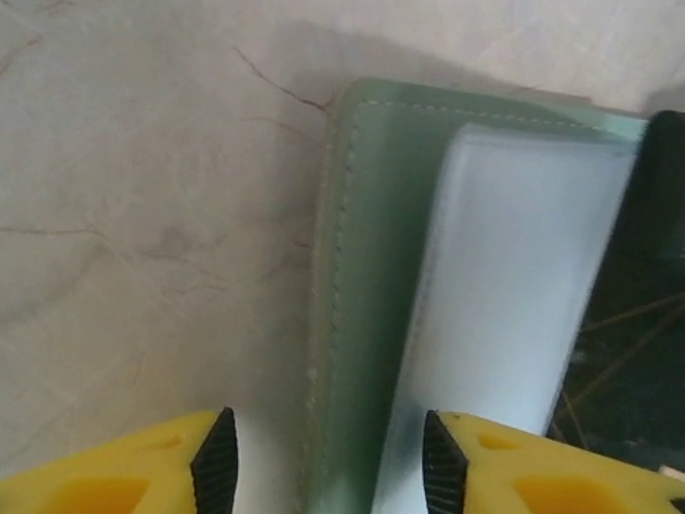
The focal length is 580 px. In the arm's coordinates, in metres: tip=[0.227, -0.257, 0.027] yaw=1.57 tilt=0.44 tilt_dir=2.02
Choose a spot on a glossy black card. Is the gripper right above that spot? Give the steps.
Glossy black card: pixel (682, 380)
Spot straight below the gripper: (308, 409)
Offset right in the image ≈ 0.067 m
Offset up in the image ≈ 0.001 m
Image right, in the arm's axes = (cos(yaw), sin(yaw)) = (cos(1.57), sin(1.57)) = (0.001, 1.000)
Image up, in the arm's axes = (-sin(yaw), cos(yaw)) = (-1.000, 0.001)
Move = offset right × image right + offset up × image up = 0.067 × (0.001, 1.000) + 0.001 × (-1.000, 0.001) = (-0.001, 0.067) m
New position = tip + move = (0.227, -0.257) + (-0.001, 0.067) = (0.226, -0.190) m
Length of the move = √((-0.001)² + 0.067²) = 0.067 m
Lined up (within 0.02 m)? 0.067 ≥ 0.02, so no
